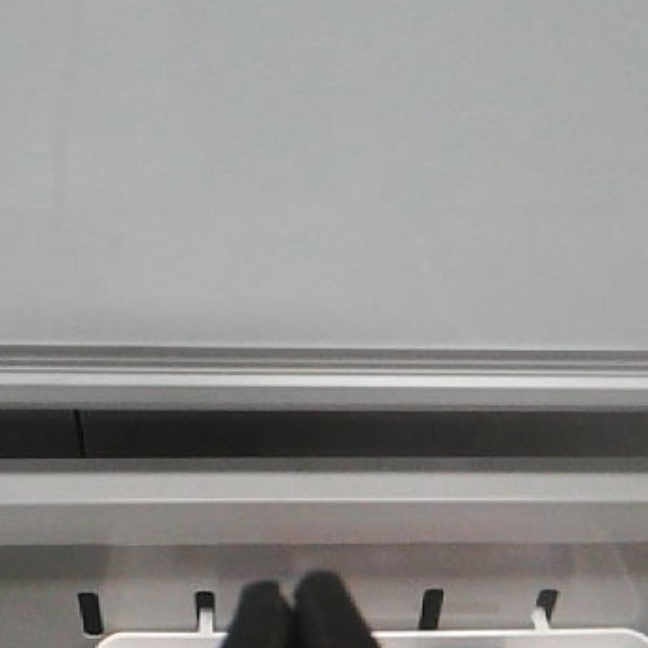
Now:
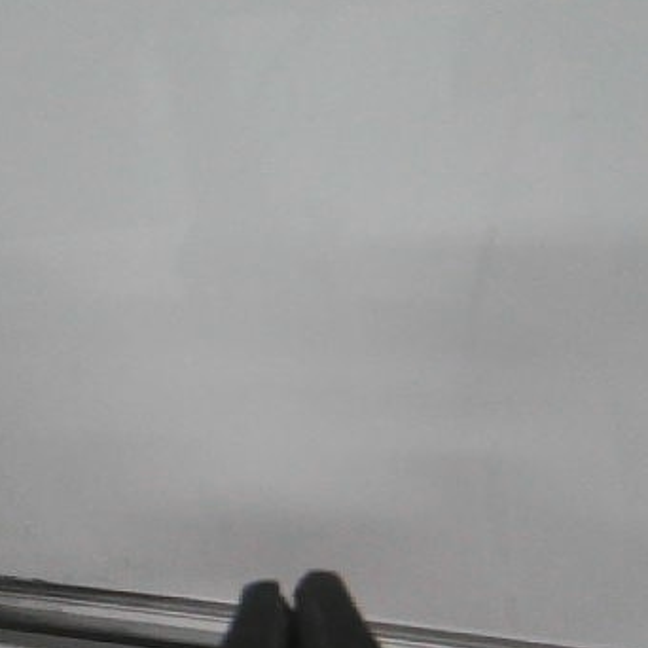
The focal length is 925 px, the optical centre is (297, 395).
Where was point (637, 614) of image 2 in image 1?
[147, 288]
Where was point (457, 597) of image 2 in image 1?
out of view
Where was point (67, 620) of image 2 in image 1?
out of view
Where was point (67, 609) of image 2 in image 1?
out of view
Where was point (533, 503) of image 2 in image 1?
[19, 137]
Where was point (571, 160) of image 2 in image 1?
out of view
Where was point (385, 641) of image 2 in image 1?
out of view
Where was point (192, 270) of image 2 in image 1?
out of view
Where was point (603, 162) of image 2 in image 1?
out of view
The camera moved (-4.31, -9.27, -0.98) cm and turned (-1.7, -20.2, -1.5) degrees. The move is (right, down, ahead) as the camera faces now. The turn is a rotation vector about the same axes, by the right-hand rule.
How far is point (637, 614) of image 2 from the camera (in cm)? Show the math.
In image 1: (147, 288)
Lens distortion: small
With the camera's turn undone = (147, 288) rotated by (1.7, 20.2, 1.5) degrees = (480, 259)
Disparity in y = 259 - 614 = -355 px
Pixels from centre = 259 - 395 = -136 px
Depth = (focal length · move down - pixels from centre · move ahead) / disparity = (925 · (-9.27) - (-136) · (-0.98)) / (-355) = (-8574.75 - 133.28) / (-355) = -8708.03 / (-355) = 24.5 cm
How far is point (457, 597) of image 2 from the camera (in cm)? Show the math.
In image 1: out of view, so can't triangulate
Estimated depth ≈ 26.1 cm
